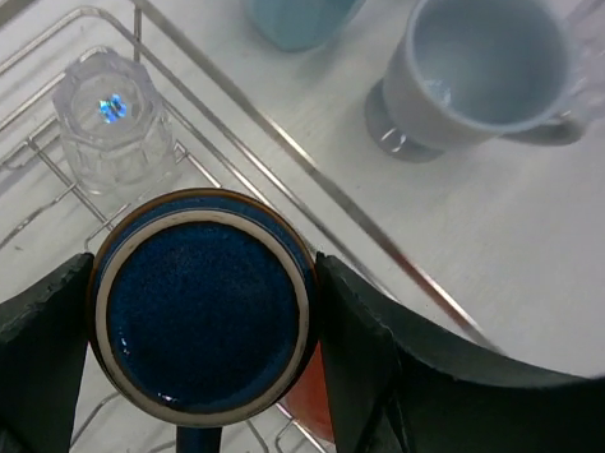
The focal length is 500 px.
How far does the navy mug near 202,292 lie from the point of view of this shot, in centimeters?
about 12.4 cm

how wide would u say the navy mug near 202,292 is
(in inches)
about 2.4 in

